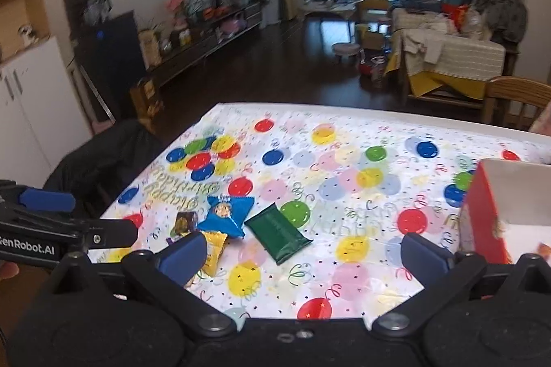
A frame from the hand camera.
Scanning sideways across the image, starting from which edge, left or right, would the box near (516, 207) turn up sooner? Format: JSON
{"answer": "right"}
As a diptych made by cutting this image in two, which panel omits the part of the box near (516, 207), right or left? Format: JSON
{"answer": "left"}
